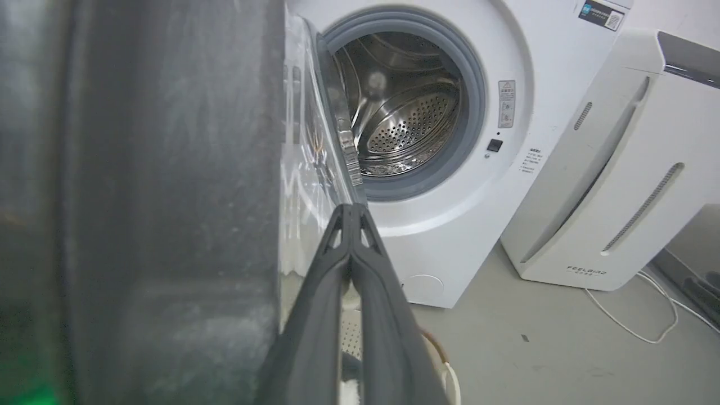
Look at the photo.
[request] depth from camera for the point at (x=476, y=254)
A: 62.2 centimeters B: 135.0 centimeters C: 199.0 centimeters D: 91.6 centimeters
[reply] A
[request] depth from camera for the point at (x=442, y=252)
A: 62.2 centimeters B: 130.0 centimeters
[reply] A
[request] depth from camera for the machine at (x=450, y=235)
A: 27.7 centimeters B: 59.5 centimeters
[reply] B
